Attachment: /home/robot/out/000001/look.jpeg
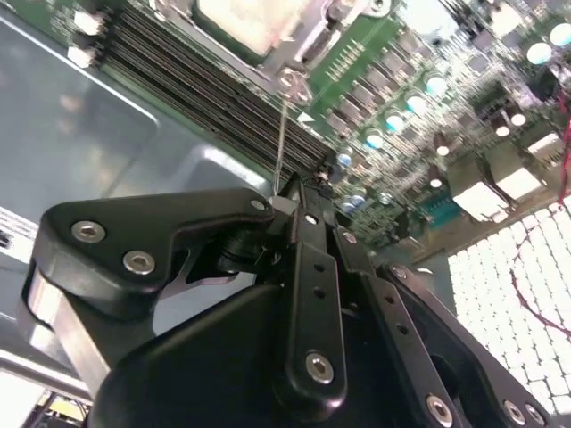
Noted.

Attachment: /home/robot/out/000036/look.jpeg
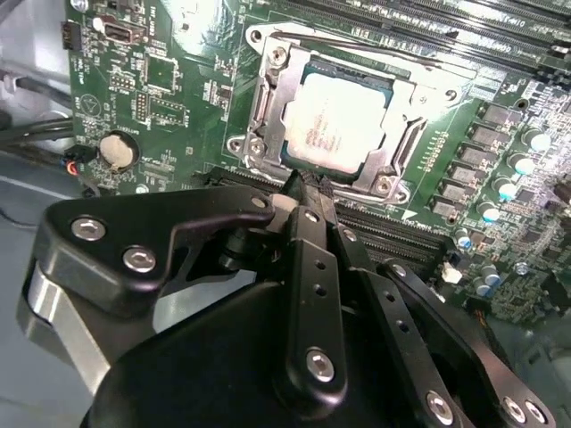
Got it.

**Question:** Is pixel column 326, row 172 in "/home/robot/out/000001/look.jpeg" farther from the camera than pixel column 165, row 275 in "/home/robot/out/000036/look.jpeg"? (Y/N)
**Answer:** Y.

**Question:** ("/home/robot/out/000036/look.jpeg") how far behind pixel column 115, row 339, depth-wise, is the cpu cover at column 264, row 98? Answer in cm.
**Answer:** 10.7

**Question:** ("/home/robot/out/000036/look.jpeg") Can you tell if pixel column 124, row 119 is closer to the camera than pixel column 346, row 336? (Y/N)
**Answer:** N.

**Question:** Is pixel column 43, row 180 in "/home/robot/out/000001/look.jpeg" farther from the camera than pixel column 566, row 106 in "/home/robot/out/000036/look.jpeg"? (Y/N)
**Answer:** Y.

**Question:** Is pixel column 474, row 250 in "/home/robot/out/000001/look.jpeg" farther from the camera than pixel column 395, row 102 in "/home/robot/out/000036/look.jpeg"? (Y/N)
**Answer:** Y.

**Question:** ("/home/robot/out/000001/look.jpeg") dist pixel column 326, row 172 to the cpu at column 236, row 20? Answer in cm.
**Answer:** 9.2

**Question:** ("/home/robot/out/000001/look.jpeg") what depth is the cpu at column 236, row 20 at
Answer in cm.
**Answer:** 16.2

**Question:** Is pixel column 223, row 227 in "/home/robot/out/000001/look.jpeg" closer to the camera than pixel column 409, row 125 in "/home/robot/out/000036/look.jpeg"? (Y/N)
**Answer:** Y.

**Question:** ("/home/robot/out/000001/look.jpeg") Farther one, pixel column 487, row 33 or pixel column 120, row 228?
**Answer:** pixel column 487, row 33

